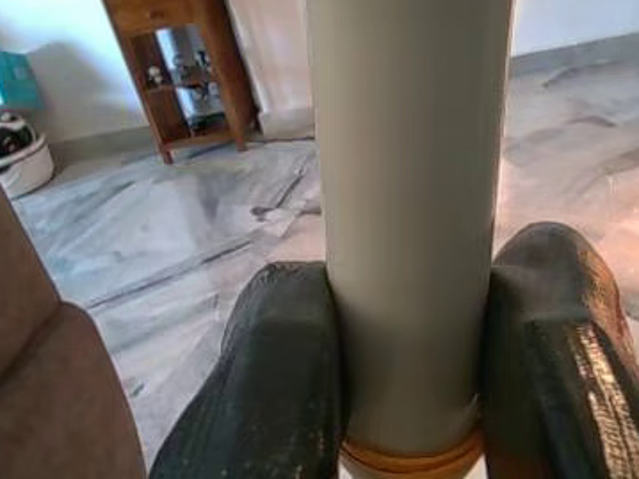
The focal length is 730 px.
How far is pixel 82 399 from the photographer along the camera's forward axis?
0.96m

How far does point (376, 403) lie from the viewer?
91 millimetres

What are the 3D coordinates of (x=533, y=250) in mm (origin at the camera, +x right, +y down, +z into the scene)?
(30, 2, 101)

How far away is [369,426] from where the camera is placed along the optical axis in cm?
9.3

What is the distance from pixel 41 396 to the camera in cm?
88.9

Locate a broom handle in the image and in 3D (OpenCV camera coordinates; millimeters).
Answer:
(406, 182), at (9, -6, 75)

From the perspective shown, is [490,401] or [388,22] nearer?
[388,22]

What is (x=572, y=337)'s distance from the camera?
3.00 inches

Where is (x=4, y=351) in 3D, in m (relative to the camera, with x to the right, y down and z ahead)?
(-0.365, 0.131, 0.860)

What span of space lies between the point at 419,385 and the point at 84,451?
0.96 meters

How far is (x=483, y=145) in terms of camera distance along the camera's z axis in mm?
76

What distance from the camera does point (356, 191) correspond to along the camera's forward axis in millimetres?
78

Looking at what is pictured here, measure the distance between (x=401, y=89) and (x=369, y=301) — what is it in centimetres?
2.6

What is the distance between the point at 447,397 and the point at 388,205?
0.03 metres

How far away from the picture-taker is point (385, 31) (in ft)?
0.22

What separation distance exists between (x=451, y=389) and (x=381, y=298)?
0.054ft
